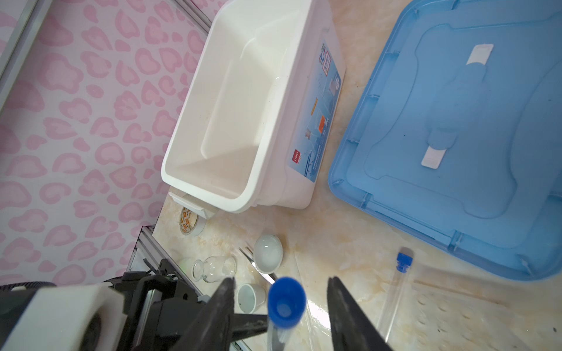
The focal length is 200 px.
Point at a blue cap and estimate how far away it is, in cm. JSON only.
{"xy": [285, 296], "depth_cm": 8.0}
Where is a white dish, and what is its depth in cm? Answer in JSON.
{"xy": [268, 247], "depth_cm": 36.1}
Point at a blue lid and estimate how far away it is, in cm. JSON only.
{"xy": [447, 161], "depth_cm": 24.7}
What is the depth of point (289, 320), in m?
0.074
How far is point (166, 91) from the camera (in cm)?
69.6
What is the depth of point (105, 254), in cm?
65.4
